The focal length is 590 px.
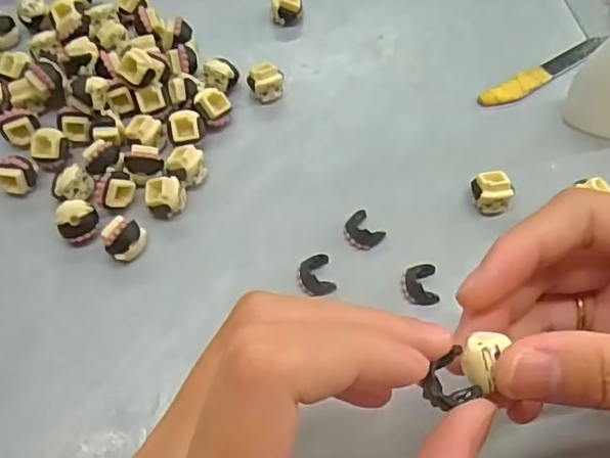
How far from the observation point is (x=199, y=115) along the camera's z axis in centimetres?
26.1

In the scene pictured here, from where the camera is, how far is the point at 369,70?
28.8cm

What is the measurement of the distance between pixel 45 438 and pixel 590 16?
1.017ft

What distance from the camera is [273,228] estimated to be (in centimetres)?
24.6

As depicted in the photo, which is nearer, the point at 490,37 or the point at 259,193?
the point at 259,193

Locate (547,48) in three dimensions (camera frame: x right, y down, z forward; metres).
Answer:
(0.117, -0.088, 0.288)

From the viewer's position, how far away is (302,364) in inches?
4.37

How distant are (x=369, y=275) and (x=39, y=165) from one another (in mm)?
149

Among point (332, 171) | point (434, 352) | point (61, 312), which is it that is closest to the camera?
point (434, 352)

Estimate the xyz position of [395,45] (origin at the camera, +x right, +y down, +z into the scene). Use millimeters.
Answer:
(45, -91, 293)

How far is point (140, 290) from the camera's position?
23.6 centimetres

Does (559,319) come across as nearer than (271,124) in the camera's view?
Yes

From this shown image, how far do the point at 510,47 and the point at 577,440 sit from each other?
0.601ft

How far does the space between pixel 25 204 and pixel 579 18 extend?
0.28 meters

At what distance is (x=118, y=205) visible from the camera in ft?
0.80

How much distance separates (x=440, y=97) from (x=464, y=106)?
12 millimetres

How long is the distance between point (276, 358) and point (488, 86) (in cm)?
21.3

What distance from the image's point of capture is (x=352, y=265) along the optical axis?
24.0 centimetres

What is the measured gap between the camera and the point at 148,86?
26.3 cm

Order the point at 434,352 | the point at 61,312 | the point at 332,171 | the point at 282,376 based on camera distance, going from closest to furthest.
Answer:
the point at 282,376
the point at 434,352
the point at 61,312
the point at 332,171

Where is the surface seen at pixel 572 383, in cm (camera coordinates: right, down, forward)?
(6.5, 3.8, 14.4)

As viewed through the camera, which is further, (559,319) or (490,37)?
(490,37)

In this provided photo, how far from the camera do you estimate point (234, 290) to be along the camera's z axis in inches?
9.32
